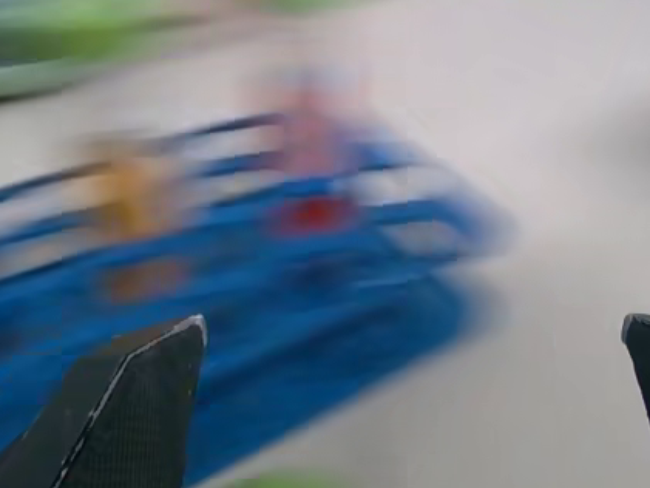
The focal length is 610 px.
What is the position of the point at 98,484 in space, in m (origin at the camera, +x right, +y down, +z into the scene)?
(-0.024, 0.025, 0.064)

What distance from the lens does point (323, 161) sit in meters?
0.243

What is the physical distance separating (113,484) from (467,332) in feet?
0.593

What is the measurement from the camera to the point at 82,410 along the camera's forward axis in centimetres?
6.6

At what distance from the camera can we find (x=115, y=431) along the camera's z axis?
0.068 metres

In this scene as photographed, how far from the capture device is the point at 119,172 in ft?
0.664

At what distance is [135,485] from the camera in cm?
7.2

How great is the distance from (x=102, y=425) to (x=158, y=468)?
1.7 centimetres

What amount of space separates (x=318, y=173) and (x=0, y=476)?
7.43 inches

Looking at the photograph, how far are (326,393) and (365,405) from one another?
1.4 centimetres

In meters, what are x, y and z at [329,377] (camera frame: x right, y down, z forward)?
(0.002, 0.046, 0.210)

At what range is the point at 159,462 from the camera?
0.263 feet

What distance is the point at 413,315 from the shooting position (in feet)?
0.764

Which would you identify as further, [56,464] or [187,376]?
[187,376]

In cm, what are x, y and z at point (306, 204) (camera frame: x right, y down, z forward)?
(-0.7, -1.4, 23.0)

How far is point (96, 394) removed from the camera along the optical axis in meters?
0.068

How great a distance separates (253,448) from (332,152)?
11.8cm

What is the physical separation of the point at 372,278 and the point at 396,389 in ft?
0.136

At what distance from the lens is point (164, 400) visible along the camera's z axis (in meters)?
0.083
